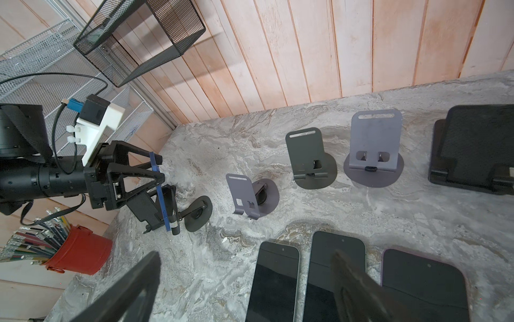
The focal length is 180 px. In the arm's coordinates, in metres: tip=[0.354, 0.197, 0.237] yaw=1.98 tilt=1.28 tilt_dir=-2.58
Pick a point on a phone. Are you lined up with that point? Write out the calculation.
Phone: at (272, 304)
Going straight down, the gripper lands at: (326, 314)
Gap right in the image ≈ -0.075 m
Gap up in the image ≈ 0.014 m
Image right, in the arm's axes = (cos(yaw), sin(yaw)) = (cos(1.98), sin(1.98)) = (-0.398, 0.917)
Image up, in the arm's axes = (-sin(yaw), cos(yaw)) = (-0.917, -0.398)
Move = gap right × image right + gap up × image up = -0.075 × (-0.398, 0.917) + 0.014 × (-0.917, -0.398) = (0.017, -0.074) m
Target = tip + move = (0.354, 0.197) + (0.017, -0.074) = (0.371, 0.123) m
Distance to move = √(0.017² + (-0.074)²) = 0.076 m
Lined up (within 0.02 m)? 0.076 ≥ 0.02, so no
